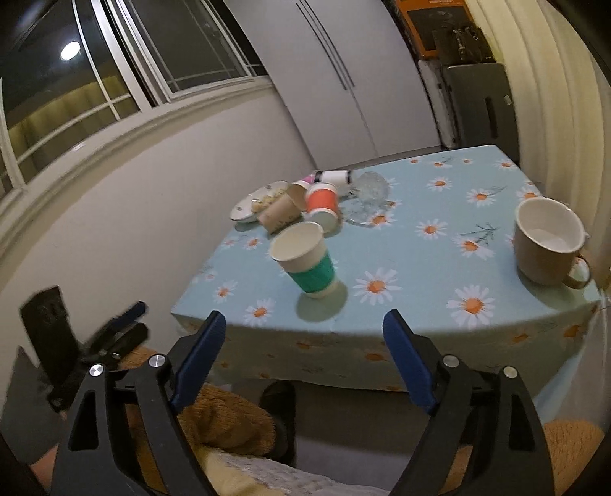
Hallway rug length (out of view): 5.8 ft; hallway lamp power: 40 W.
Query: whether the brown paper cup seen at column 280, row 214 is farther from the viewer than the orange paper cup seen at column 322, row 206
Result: Yes.
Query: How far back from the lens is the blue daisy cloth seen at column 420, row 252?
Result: Roughly 30.9 centimetres.
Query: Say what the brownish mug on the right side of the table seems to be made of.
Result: Ceramic
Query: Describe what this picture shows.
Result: Black and blue gripper jaws are in front of a table with a floral cloth, holding several cups, a mug and a plate, beside a wall with windows and a tall white cabinet.
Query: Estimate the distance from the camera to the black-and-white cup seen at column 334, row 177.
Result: Close to 51.0 centimetres.
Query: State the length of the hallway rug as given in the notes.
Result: The hallway rug is 5.8 ft long.
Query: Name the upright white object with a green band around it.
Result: A paper cup
